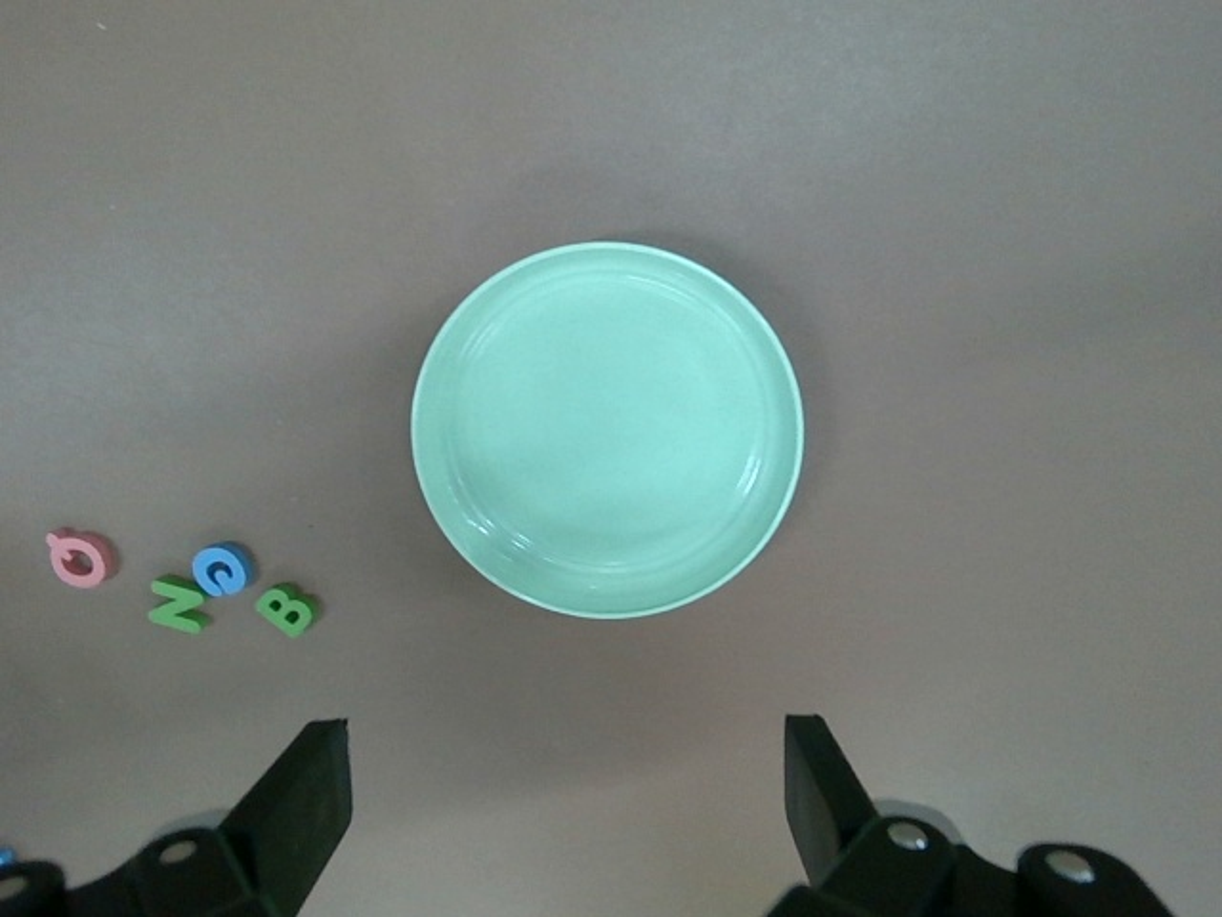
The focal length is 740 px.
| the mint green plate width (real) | 0.20 m |
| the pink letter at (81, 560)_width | 0.04 m |
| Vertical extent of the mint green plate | 0.02 m |
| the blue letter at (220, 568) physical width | 0.04 m |
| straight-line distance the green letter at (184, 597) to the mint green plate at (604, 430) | 0.27 m |
